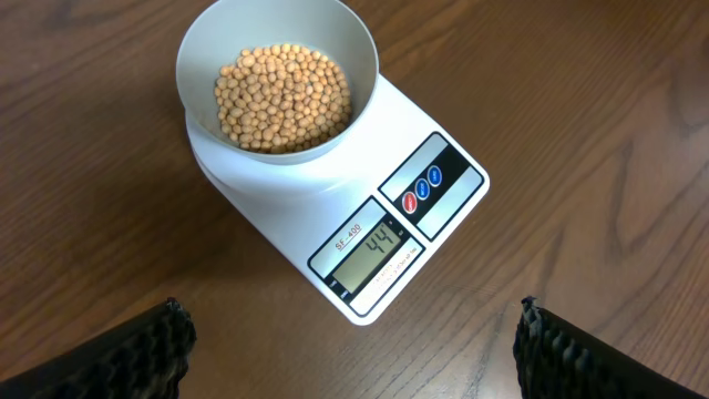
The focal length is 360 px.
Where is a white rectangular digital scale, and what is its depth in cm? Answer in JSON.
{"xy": [358, 211], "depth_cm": 25.7}
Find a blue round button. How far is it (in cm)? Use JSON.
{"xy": [434, 171], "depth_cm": 27.3}
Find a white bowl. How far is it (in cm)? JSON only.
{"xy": [239, 23], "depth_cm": 23.8}
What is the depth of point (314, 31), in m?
0.253
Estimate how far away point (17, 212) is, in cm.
26.0
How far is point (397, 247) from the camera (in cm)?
25.7
